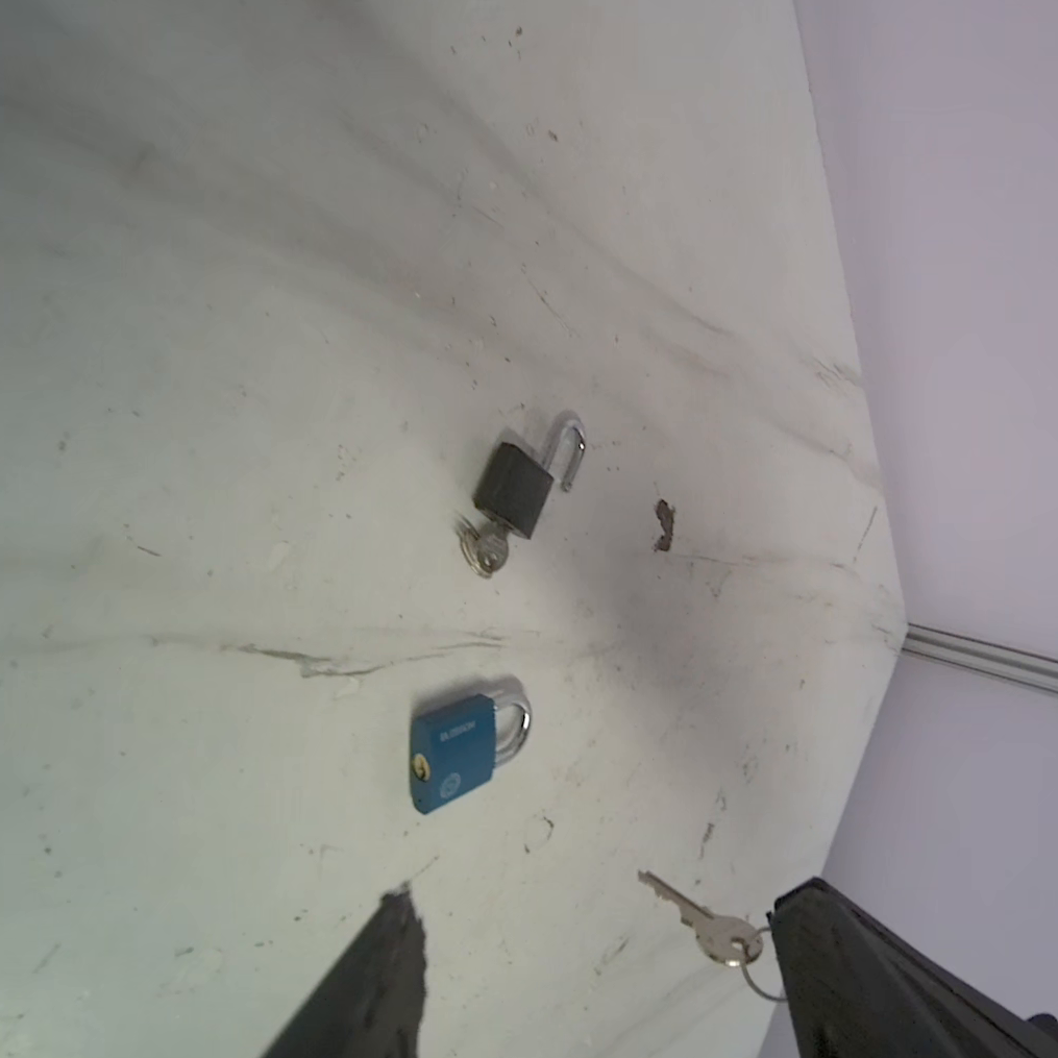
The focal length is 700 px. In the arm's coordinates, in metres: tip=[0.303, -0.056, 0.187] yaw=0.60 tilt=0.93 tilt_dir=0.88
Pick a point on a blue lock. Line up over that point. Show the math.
Blue lock: pixel (457, 753)
Spot straight below the gripper: (116, 640)
Gap right in the picture ≈ 0.106 m
Gap up in the picture ≈ -0.076 m
Picture right, in the arm's axes = (cos(yaw), sin(yaw)) = (cos(0.60), sin(0.60)) = (0.825, 0.565)
Picture up, in the arm's axes = (-sin(yaw), cos(yaw)) = (-0.565, 0.825)
Move = gap right × picture right + gap up × picture up = 0.106 × (0.825, 0.565) + (-0.076) × (-0.565, 0.825) = (0.130, -0.003) m
Target = tip + move = (0.303, -0.056) + (0.130, -0.003) = (0.433, -0.059) m
Length of the move = √(0.130² + (-0.003)²) = 0.130 m
Lined up before the move (within 0.02 m)? 0.130 ≥ 0.02, so no
